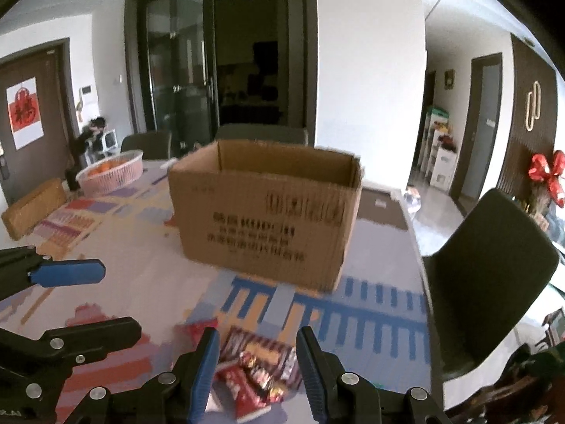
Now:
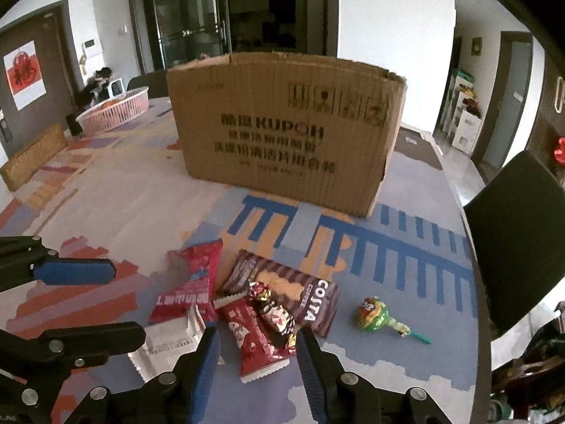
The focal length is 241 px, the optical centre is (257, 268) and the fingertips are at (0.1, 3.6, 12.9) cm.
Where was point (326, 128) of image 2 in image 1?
[296, 228]
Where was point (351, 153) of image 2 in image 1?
[316, 246]
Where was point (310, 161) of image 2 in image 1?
[284, 252]
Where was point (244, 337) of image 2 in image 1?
[237, 392]
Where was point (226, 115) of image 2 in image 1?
[217, 213]
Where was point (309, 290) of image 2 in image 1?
[284, 356]
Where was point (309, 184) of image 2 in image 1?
[284, 269]
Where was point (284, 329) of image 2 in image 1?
[265, 386]
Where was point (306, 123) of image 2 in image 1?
[281, 224]
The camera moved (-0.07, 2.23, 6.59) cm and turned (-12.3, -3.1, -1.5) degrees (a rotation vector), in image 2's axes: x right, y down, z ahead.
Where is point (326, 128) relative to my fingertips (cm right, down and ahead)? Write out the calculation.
In image 1: (296, 228)
Lens distortion: too large to triangulate
Estimated depth ≈ 17.1 cm
Right of the camera ≈ 5.7 cm
Down from the camera ≈ -11.7 cm
From the fingertips = (right, down, depth) − fingertips = (5.7, -11.7, 17.1) − (0.1, 3.6, 12.9) = (5.6, -15.3, 4.2) cm
Would the fingertips close on that exact spot? no
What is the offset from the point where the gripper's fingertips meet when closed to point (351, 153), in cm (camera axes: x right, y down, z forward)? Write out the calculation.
In image 1: (316, 246)
Lens distortion: too large to triangulate
Estimated depth ≈ 17.9 cm
Right of the camera ≈ 8.0 cm
Down from the camera ≈ -9.9 cm
From the fingertips = (right, down, depth) − fingertips = (8.0, -9.9, 17.9) − (0.1, 3.6, 12.9) = (7.9, -13.5, 5.0) cm
Would the fingertips close on that exact spot? no
